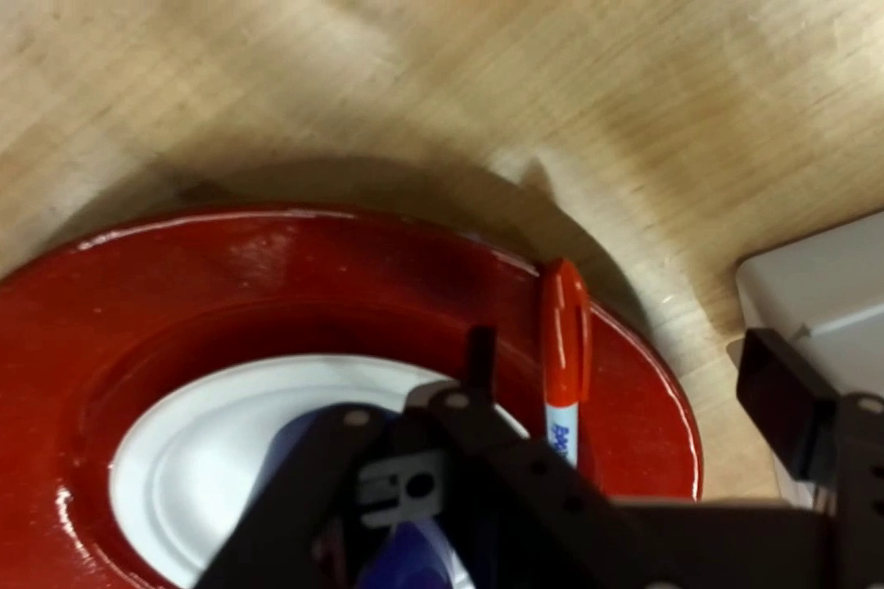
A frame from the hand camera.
Q: To grasp the red cap near [566, 334], what opening width is needed? Answer in a sentence.
A: Side to side, the width of the red cap near [566, 334] is about 1.4 cm.
Q: Compute the norm of the vector from the red plate near [235, 254] to the red cap near [566, 334]. Answer in a sentence.
A: The direct distance between the red plate near [235, 254] and the red cap near [566, 334] works out to 8.9 cm.
Q: depth of the red cap near [566, 334]
Answer in a sentence.
A: Seen from the camera, the red cap near [566, 334] lies at a depth of 16.4 cm.
Q: How far does the red plate near [235, 254] lie from the point of view of this shot? Answer in a sentence.
A: The camera depth at the red plate near [235, 254] is 15.2 cm.
